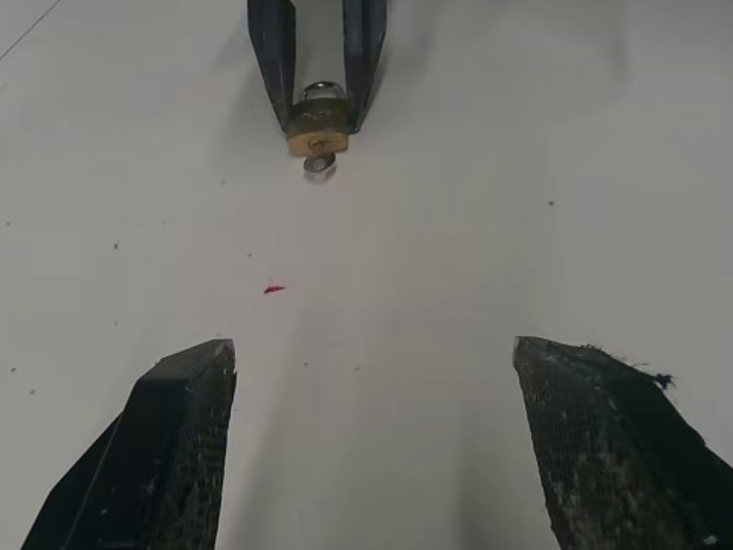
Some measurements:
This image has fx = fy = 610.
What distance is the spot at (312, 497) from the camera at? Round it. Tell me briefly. Close to 0.15 metres.
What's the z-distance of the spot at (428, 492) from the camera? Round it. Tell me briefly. Roughly 0.15 metres.
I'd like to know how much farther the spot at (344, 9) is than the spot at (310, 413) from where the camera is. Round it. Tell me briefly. Looks like 0.07 metres.
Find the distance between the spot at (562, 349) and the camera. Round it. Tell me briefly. Looks like 0.10 metres.
